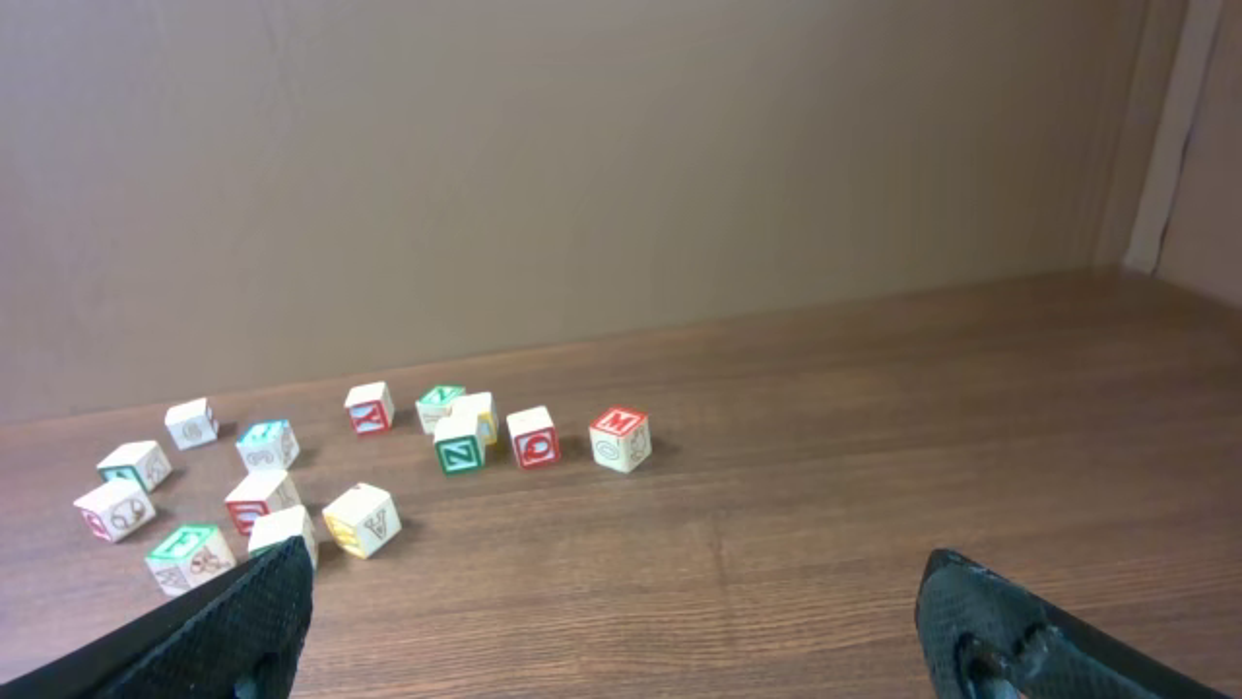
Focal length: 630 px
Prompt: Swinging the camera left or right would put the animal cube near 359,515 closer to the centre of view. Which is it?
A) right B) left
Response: B)

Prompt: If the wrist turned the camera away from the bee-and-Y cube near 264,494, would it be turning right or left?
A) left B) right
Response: B)

